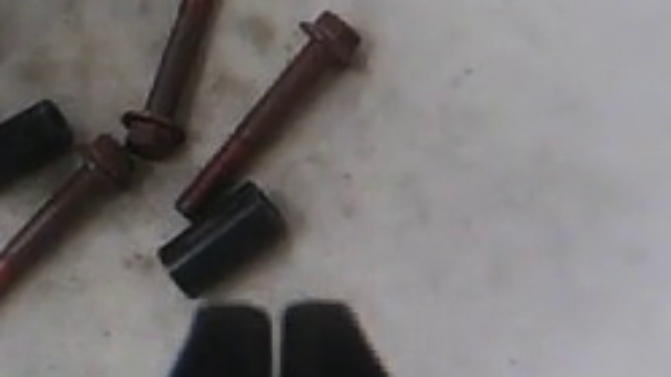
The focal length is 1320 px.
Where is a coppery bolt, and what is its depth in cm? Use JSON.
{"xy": [335, 44], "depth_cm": 39.3}
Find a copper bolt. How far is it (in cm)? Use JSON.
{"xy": [106, 170], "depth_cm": 39.9}
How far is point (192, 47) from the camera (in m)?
0.416
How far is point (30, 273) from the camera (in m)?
0.406
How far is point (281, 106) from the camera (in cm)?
39.5
